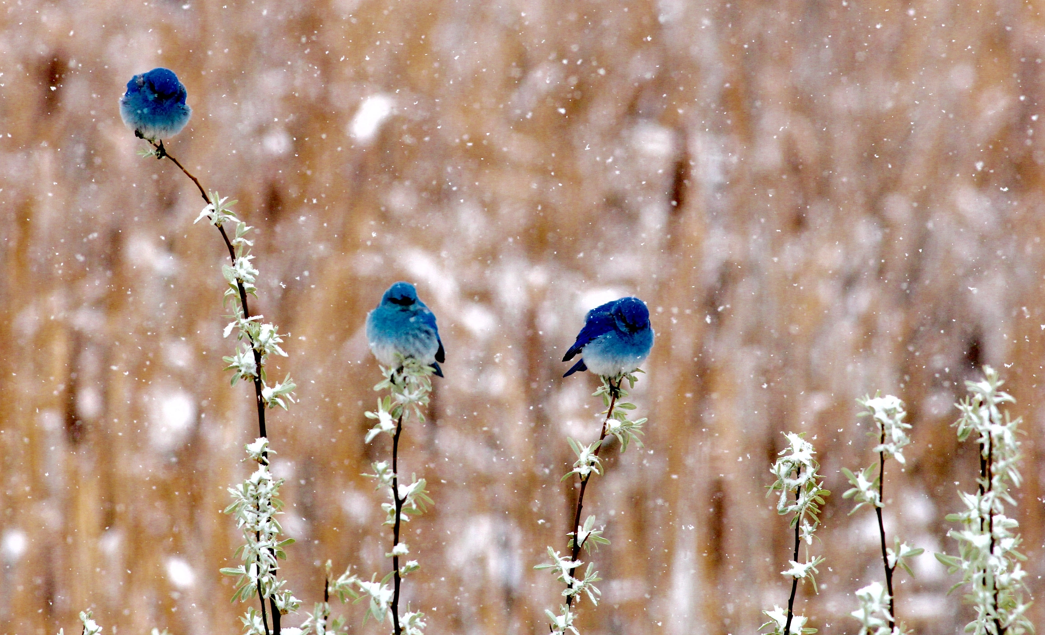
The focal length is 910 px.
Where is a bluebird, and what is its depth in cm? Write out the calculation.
Position in the image: (404, 329)
Edge pixels: (381, 296), (439, 376)
Size in pixels = sqrt((439 - 381)**2 + (376 - 296)**2) = 99 px
Physical size ~ 12.0 cm
Distance from the camera = focal length * physical size / size in pixels = 910 * 12.0 / 99 = 110.3 cm
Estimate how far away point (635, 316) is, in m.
1.256
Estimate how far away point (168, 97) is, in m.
1.300
